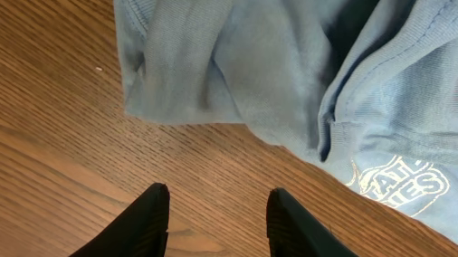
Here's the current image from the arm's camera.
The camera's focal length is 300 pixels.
Q1. Fingertips to the cloth at (300, 38): how far? Measure in inches. Answer in JSON.
A1. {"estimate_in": 3.4}

